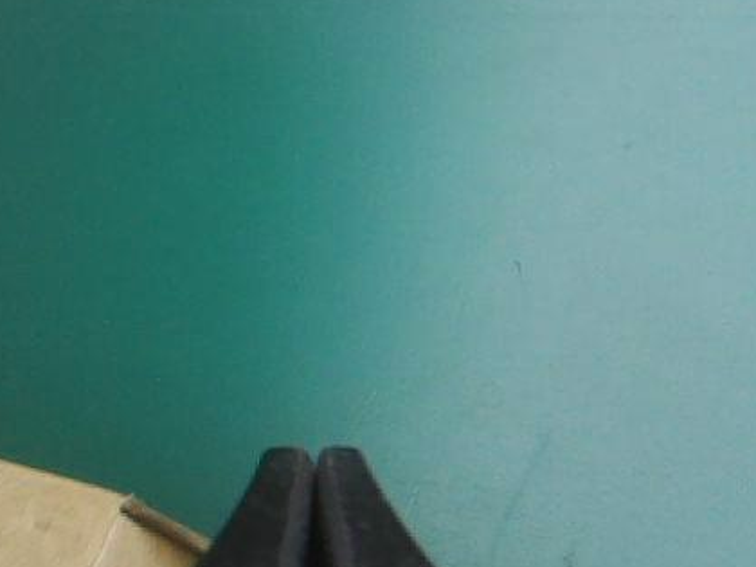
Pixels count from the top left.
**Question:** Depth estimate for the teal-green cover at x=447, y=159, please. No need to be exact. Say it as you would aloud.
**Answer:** Four hundred eighty-seven millimetres.

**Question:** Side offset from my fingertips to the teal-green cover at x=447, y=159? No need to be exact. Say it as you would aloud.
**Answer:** Right by seventy-seven millimetres.

